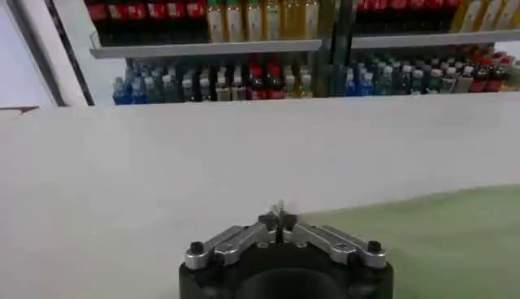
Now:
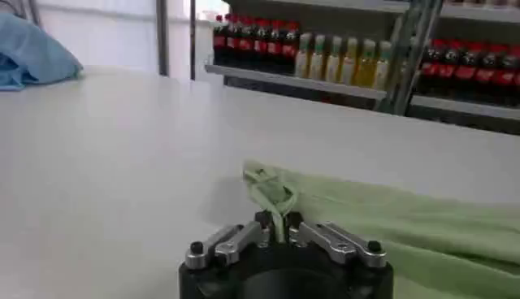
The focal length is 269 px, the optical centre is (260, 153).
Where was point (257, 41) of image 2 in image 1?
[151, 5]
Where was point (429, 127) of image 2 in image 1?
[412, 108]
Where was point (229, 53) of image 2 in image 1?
[117, 27]
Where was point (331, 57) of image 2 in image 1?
[251, 8]
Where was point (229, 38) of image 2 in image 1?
[111, 6]
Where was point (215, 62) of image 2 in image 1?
[103, 44]
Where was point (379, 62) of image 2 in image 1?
[308, 5]
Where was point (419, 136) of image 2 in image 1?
[412, 134]
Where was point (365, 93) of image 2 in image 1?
[298, 46]
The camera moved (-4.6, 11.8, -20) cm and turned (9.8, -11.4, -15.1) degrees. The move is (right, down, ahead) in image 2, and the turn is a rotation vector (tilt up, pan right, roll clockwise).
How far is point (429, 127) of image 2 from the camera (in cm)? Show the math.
Same point in image 1: (412, 108)
Lens distortion: small
Without the rotation = (412, 108) rotated by (-9.8, 11.4, 15.1) degrees = (493, 206)
Parallax in y = 206 - 127 = 79 px
Pixels from centre = 206 - 153 = 53 px
Depth = (focal length * move down - pixels from centre * move ahead) / parallax = (269 * 11.8 - 53 * (-20)) / 79 = (3174.2 - (-1060)) / 79 = 4234.2 / 79 = 53.6 cm
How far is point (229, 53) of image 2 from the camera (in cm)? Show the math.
Same point in image 1: (117, 27)
Lens distortion: small
Without the rotation = (117, 27) rotated by (-9.8, 11.4, 15.1) degrees = (213, 64)
Parallax in x = 213 - 229 = -16 px
Pixels from centre = 213 - 260 = -47 px
Depth = (focal length * move right - pixels from centre * move ahead) / parallax = (269 * (-4.6) - (-47) * (-20)) / (-16) = (-1237.4 - 940) / (-16) = -2177.4 / (-16) = 136.1 cm
